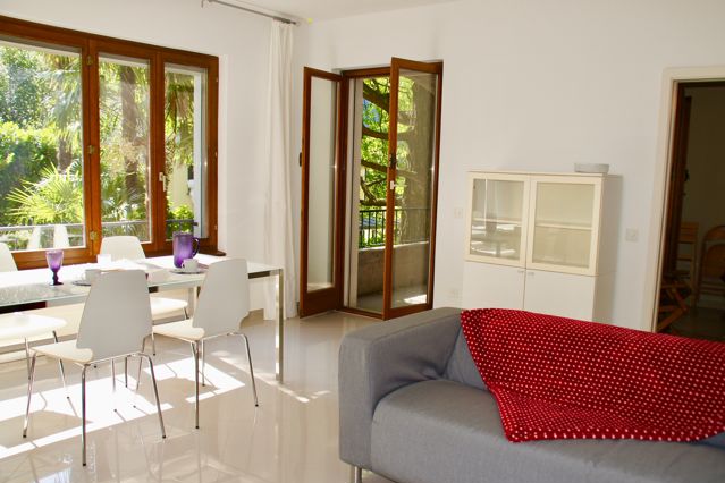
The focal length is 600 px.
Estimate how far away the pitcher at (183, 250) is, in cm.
375.5
